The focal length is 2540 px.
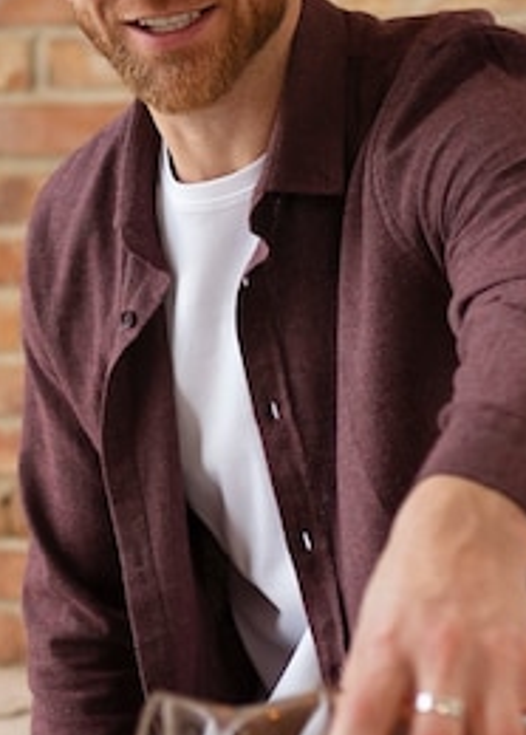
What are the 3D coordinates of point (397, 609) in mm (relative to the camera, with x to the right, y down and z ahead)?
(60, 108, 1129)

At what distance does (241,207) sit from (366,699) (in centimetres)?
100

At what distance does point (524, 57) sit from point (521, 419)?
70 cm

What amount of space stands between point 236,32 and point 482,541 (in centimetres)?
89

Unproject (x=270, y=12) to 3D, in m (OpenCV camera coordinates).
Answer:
(0.01, -0.28, 2.03)

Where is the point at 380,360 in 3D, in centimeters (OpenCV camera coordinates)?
(9, -1, 190)

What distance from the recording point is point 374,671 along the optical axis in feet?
3.63

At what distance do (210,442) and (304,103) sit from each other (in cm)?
28

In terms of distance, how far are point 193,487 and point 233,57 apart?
35 cm

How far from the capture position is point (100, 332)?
2076 millimetres

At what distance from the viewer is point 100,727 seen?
2129 mm

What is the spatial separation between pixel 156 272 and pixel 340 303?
0.18 meters

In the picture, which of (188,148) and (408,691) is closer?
(408,691)

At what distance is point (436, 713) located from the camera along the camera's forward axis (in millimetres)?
1078

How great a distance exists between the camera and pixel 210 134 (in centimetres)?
207

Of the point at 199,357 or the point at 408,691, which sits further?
the point at 199,357

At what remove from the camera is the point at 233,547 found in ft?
6.70

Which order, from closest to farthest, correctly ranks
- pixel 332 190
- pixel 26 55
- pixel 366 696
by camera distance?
pixel 366 696 < pixel 332 190 < pixel 26 55

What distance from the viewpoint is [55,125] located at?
3.47 m

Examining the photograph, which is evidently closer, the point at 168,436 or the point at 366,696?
the point at 366,696

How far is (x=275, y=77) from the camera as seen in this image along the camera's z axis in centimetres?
206

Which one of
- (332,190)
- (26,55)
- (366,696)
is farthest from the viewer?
(26,55)

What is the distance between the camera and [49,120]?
348 centimetres
